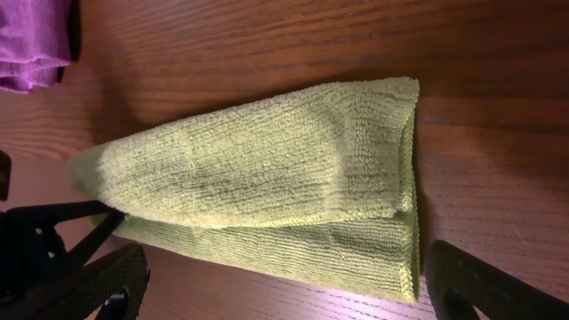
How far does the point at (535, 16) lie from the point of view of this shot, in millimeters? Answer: Estimated at 121 mm.
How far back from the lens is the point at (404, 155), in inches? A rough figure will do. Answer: Around 6 in.
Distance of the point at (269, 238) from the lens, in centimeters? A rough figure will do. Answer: 17 cm.
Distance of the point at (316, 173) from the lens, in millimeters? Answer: Roughly 147 mm from the viewpoint.
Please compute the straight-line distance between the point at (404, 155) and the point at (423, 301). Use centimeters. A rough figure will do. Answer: The distance is about 8 cm.
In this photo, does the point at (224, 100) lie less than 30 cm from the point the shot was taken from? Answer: yes
